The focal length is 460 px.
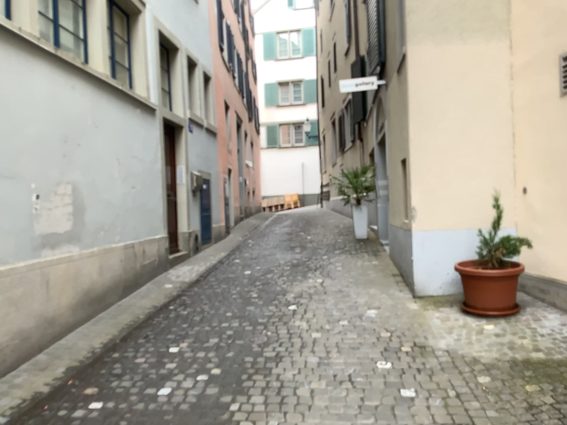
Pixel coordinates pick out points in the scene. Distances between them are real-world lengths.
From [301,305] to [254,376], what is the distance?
5.44 feet

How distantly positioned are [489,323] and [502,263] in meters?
0.62

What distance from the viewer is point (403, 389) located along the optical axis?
116 inches

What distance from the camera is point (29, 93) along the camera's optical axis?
3768 mm

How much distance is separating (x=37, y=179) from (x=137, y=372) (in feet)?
5.86

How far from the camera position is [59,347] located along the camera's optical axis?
3.85m

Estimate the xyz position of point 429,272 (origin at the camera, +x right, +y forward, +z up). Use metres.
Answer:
(1.54, 4.71, -0.61)

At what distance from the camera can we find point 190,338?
13.1 ft

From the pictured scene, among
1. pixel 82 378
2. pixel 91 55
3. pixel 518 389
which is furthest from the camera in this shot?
pixel 91 55

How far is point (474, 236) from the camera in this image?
473cm

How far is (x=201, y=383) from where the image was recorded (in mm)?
3141

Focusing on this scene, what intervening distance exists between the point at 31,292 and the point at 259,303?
221cm

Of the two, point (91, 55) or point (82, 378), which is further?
point (91, 55)

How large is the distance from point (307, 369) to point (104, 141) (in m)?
3.25

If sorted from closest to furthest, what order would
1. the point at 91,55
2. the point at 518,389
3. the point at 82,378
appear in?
the point at 518,389, the point at 82,378, the point at 91,55

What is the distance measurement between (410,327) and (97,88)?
3869 millimetres

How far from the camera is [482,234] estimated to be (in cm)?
446

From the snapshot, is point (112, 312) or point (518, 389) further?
point (112, 312)

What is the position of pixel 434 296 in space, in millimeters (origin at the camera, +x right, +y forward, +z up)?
(1604, 4777, -867)

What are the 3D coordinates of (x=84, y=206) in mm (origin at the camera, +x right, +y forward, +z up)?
(-1897, 4508, 67)

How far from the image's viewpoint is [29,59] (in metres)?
3.78

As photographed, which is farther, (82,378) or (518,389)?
(82,378)

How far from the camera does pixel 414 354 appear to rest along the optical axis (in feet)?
11.4
